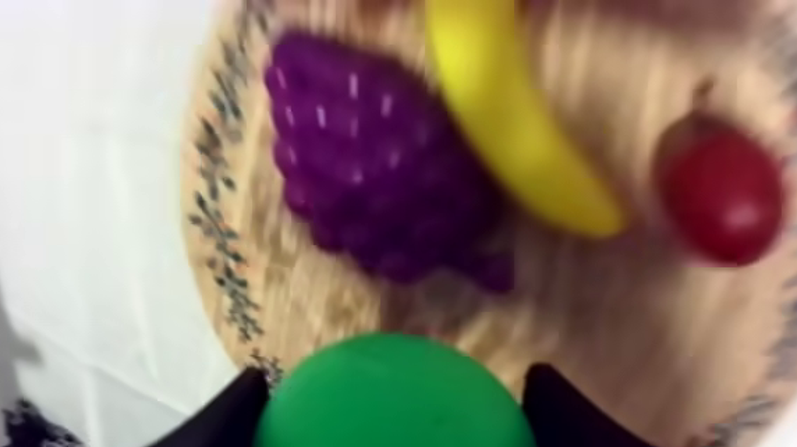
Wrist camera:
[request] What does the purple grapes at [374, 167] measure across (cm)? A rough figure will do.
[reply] roughly 6 centimeters
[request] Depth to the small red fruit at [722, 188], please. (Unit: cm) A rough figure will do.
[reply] roughly 15 centimeters
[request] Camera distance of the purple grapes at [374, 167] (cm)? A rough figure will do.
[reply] roughly 18 centimeters
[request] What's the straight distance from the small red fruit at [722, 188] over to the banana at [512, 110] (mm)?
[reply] roughly 74 millimeters
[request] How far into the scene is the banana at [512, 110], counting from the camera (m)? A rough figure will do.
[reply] roughly 0.17 meters
